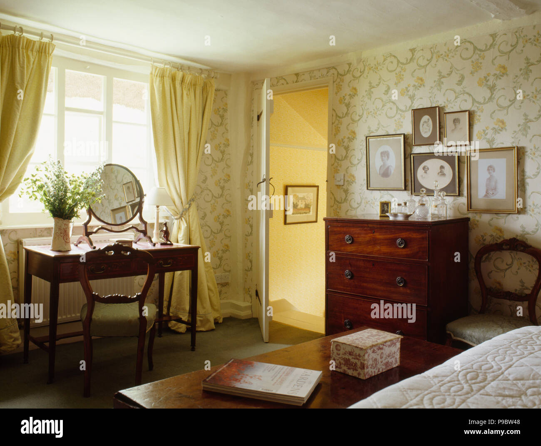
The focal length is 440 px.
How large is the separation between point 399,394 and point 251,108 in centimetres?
421

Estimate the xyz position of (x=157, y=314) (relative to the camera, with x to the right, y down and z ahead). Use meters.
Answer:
(-1.08, 0.86, 4.18)

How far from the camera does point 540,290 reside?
297cm

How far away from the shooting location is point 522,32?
118 inches

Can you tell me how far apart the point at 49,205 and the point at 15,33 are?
52.7 inches

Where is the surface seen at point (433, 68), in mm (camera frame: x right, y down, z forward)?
(1278, -1215, 3453)

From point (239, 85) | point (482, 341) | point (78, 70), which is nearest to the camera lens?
point (482, 341)

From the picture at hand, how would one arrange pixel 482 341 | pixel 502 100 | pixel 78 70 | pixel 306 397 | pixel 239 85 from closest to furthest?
1. pixel 306 397
2. pixel 482 341
3. pixel 502 100
4. pixel 78 70
5. pixel 239 85

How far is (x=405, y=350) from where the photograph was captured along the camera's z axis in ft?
5.69

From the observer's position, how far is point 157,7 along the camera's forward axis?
2988 millimetres

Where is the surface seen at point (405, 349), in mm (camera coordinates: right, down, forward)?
(540, 503, 1756)

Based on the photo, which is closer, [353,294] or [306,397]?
[306,397]

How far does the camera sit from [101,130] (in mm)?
3932

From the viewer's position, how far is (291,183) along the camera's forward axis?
5270mm

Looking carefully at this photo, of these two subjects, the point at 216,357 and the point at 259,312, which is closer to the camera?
the point at 216,357

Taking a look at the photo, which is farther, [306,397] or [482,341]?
[482,341]

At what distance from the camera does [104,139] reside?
394cm

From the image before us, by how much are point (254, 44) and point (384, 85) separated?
1.16 m

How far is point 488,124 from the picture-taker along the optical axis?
3.18 m

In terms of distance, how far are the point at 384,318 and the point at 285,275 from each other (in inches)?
92.5

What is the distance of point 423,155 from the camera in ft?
11.5

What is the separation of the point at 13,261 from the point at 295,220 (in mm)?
2998
